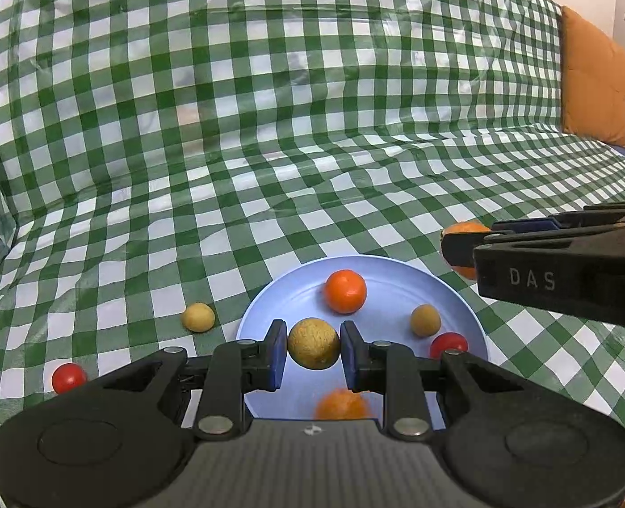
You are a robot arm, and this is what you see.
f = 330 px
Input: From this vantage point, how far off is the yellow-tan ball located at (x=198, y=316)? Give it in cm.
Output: Approximately 27.3 centimeters.
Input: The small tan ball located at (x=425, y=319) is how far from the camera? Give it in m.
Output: Approximately 0.261 meters.
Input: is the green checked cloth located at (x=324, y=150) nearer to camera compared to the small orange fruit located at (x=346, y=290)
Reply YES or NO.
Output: NO.
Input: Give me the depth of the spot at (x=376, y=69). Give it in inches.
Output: Approximately 20.3 inches.
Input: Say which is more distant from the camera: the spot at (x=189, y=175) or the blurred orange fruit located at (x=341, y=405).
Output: The spot at (x=189, y=175).
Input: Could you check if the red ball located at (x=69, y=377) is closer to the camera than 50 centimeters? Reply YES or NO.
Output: YES.
